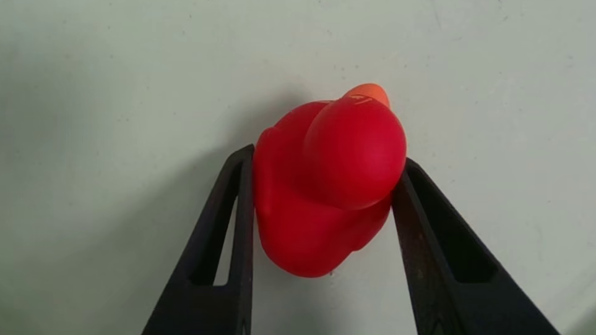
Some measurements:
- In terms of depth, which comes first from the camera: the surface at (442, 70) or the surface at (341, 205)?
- The surface at (341, 205) is nearer.
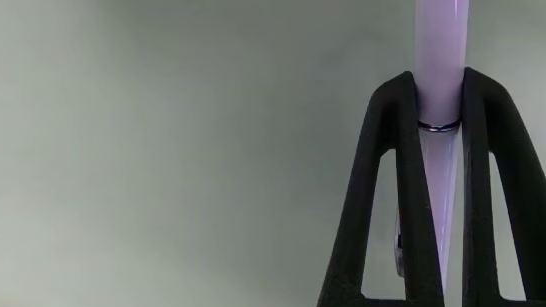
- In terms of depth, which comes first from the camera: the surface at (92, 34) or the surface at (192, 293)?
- The surface at (92, 34) is nearer.
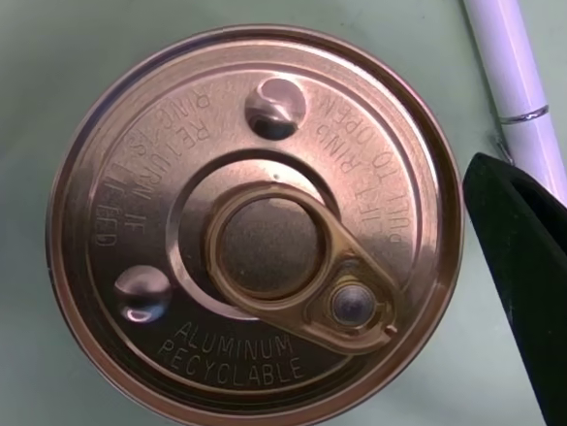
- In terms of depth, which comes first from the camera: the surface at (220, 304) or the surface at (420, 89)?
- The surface at (220, 304) is nearer.
